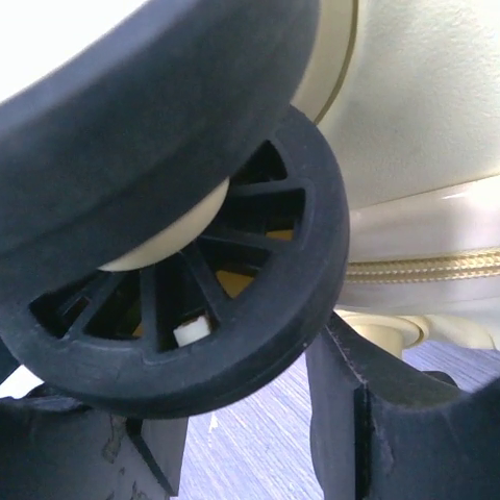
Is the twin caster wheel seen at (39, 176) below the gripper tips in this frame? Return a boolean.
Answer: false
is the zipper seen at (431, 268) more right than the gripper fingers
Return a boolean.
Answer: true
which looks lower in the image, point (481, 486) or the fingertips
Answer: point (481, 486)
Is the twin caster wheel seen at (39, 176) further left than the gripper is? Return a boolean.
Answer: true
